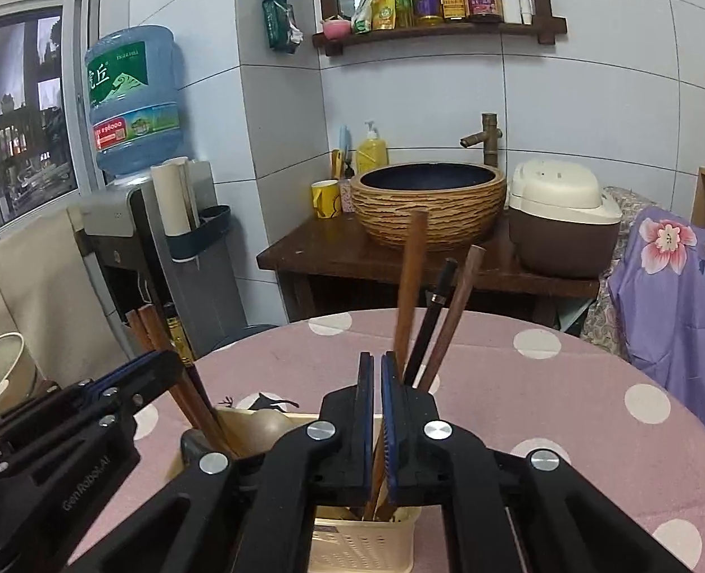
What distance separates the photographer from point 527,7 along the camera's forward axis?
2.006 feet

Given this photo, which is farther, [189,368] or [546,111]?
[546,111]

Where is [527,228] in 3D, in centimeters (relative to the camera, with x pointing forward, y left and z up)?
(55.9, -31.4, 10.3)

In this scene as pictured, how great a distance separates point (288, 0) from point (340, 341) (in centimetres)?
97.9

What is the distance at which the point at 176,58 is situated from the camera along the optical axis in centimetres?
72.0

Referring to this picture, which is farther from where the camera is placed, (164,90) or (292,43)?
(292,43)

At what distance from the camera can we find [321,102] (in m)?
1.035

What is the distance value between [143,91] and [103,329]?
2.342 feet

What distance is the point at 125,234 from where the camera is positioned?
68.7 centimetres

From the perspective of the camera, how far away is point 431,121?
94.9cm

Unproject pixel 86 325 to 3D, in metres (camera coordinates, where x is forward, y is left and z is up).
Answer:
(0.821, 0.817, -0.127)

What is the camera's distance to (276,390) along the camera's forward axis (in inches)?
16.95

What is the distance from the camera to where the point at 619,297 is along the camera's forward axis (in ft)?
1.672

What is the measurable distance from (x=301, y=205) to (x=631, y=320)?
35.81 inches

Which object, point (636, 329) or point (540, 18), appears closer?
point (636, 329)

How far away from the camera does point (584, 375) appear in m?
0.362

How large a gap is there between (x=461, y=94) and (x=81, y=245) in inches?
47.90
